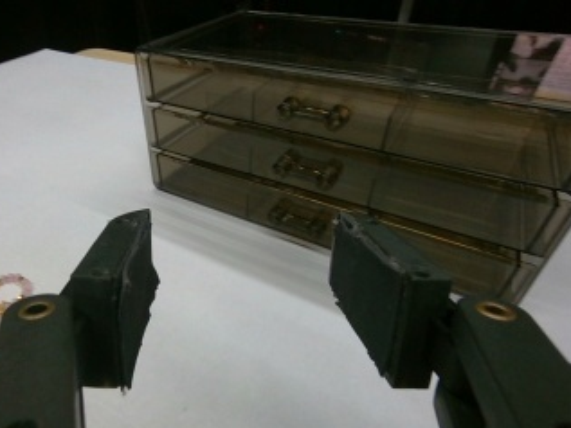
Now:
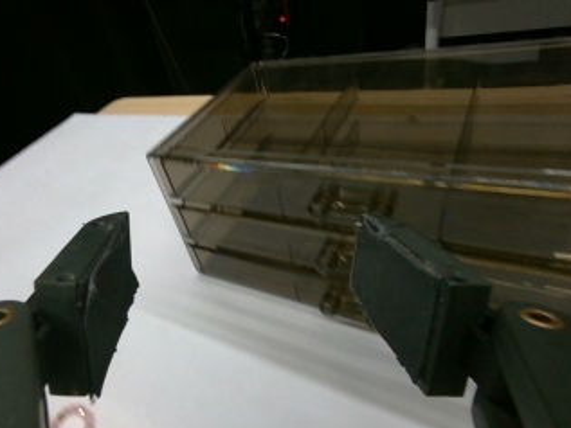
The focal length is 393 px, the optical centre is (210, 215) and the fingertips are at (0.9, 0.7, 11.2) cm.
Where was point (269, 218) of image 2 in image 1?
[238, 122]
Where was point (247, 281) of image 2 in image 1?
[202, 199]
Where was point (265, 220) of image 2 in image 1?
[234, 126]
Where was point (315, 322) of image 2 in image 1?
[258, 235]
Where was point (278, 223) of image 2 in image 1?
[245, 132]
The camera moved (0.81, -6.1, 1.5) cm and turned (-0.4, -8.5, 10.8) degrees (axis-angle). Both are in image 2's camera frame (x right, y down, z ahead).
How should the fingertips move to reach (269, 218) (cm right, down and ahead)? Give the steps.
Same point in image 1: (238, 122)
Lens distortion: small
Corrected for the turn = (238, 122) rotated by (0.4, 8.5, -10.8) degrees = (279, 108)
Disparity in y = 108 - 218 = -110 px
Pixels from centre = 108 - 215 = -107 px
Depth = (focal length * move down - pixels from centre * move ahead) / disparity = (393 * (-6.1) - (-107) * 1.5) / (-110) = (-2397.3 - (-160.5)) / (-110) = -2236.8 / (-110) = 20.3 cm
Right of the camera = (x - centre x) * depth / focal length = (269 - 210) * 20.3 / 393 = 3.0 cm
Down from the camera = (y - centre y) * depth / focal length = (218 - 215) * 20.3 / 393 = 0.2 cm
Offset = (right, down, depth) - fingertips = (3.0, 0.2, 20.3) - (0.9, 0.7, 11.2) = (2.1, -0.5, 9.1) cm
If I closed now, would that point be between the fingertips? no
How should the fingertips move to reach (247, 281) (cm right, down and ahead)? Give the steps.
Same point in image 1: (202, 199)
Lens distortion: small
Corrected for the turn = (202, 199) rotated by (0.4, 8.5, -10.8) degrees = (257, 192)
Disparity in y = 192 - 281 = -89 px
Pixels from centre = 192 - 215 = -23 px
Depth = (focal length * move down - pixels from centre * move ahead) / disparity = (393 * (-6.1) - (-23) * 1.5) / (-89) = (-2397.3 - (-34.5)) / (-89) = -2362.8 / (-89) = 26.5 cm
Right of the camera = (x - centre x) * depth / focal length = (247 - 210) * 26.5 / 393 = 2.5 cm
Down from the camera = (y - centre y) * depth / focal length = (281 - 215) * 26.5 / 393 = 4.5 cm
Offset = (right, down, depth) - fingertips = (2.5, 4.5, 26.5) - (0.9, 0.7, 11.2) = (1.6, 3.8, 15.3) cm
If I closed now, would that point be between the fingertips? no
